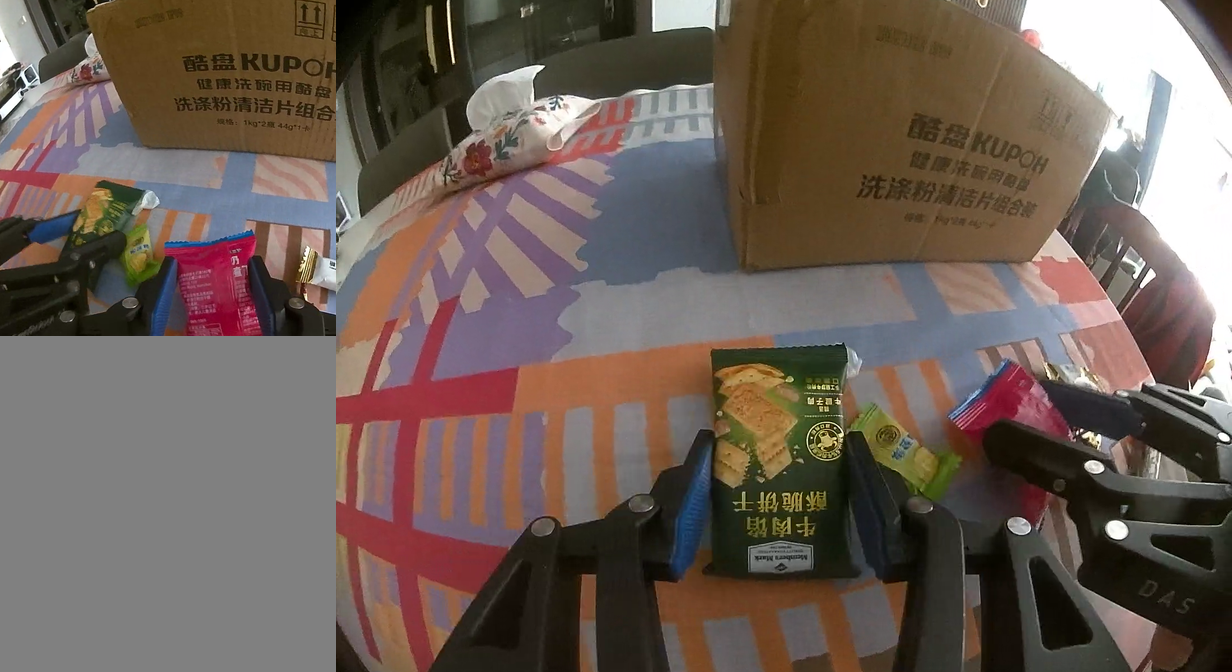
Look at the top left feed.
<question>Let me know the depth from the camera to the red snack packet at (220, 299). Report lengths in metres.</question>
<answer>roughly 0.098 m</answer>
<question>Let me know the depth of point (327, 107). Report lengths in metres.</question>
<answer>roughly 0.116 m</answer>
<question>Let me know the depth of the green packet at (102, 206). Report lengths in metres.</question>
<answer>roughly 0.167 m</answer>
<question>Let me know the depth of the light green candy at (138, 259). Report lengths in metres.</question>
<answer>roughly 0.138 m</answer>
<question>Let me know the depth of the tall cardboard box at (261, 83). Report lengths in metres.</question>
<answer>roughly 0.126 m</answer>
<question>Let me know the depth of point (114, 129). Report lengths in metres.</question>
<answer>roughly 0.284 m</answer>
